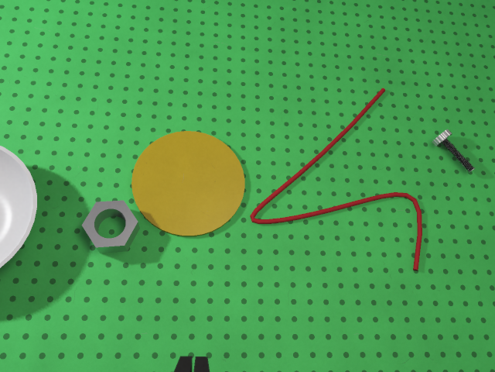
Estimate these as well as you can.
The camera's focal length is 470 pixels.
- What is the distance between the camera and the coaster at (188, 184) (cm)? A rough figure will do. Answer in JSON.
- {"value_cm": 42}
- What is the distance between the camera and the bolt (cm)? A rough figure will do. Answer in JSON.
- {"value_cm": 46}
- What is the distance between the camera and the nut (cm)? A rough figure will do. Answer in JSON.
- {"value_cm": 40}
